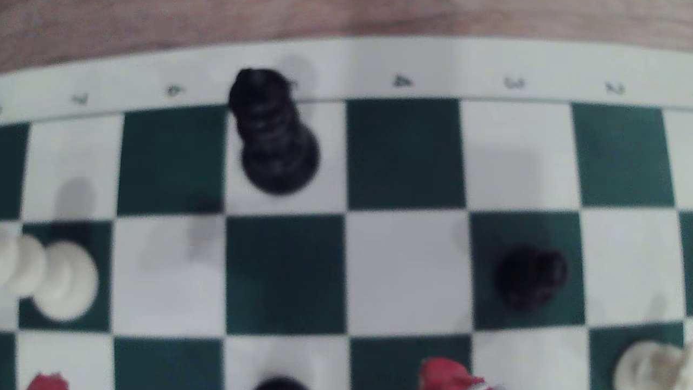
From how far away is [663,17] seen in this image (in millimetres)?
223

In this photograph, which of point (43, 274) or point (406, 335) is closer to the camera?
point (43, 274)

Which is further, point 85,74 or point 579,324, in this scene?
point 85,74

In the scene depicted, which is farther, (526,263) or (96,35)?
(96,35)

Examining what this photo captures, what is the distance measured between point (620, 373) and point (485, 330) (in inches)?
1.82

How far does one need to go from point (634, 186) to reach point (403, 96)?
0.272 feet

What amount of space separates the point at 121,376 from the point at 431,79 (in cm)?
13.8

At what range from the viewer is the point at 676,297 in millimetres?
196

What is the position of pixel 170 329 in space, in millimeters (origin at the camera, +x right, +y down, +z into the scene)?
(-54, 41, 197)

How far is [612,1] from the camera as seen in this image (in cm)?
22.5

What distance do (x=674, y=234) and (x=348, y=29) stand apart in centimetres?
13.1

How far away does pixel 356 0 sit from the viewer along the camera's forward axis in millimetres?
225

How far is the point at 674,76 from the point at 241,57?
0.510ft

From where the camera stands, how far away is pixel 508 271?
191 millimetres

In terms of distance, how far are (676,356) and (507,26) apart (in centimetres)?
12.4

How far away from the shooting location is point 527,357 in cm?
19.3

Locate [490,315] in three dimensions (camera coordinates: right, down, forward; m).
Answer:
(0.043, 0.036, 0.196)

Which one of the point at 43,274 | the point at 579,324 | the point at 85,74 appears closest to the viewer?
the point at 43,274

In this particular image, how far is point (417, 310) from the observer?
0.648 ft

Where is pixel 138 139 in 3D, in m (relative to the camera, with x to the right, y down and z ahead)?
(-0.069, -0.019, 0.213)

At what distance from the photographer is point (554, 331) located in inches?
7.66

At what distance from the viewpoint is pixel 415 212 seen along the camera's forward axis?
0.673ft

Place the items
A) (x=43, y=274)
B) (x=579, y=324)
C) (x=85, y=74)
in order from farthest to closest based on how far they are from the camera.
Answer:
1. (x=85, y=74)
2. (x=579, y=324)
3. (x=43, y=274)
